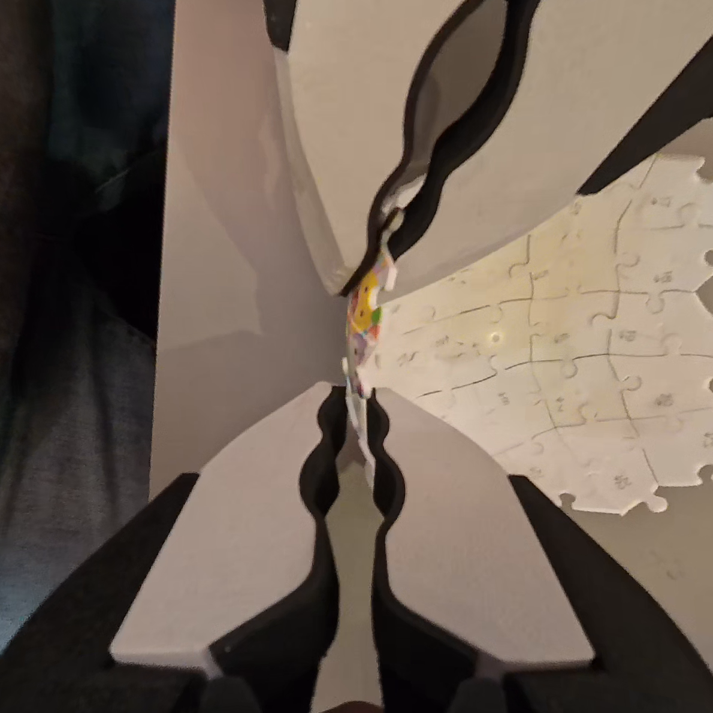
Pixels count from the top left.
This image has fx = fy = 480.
Which of these two is further from the camera: the point at column 317, row 170, the point at column 238, row 56?
Answer:
point at column 238, row 56
How far does the colourful printed strip @ column 363, row 317 lie from the point of view of this shot (mm)? Digits only.
Answer:
118
Give me the range from the camera to the point at column 283, row 547. In mm, please. Digits only.
Answer:
74
What's the depth to the point at column 192, row 224 (mm)? Digits only.
Answer:
184
Check the photo: how much farther is the point at column 199, row 22 than the point at column 518, row 519 (mm)? Digits only.
Answer:
105
What's the distance to the point at column 36, row 323 from the camera position (mm)? Digits only.
Answer:
277
The colourful printed strip @ column 363, row 317 and the point at column 317, row 170: distance (mm)? Digits only.
Answer:
33
Judging from the image, how far is the point at column 518, row 519 from the point at column 283, row 547 (mm)? Digits only.
Answer:
41
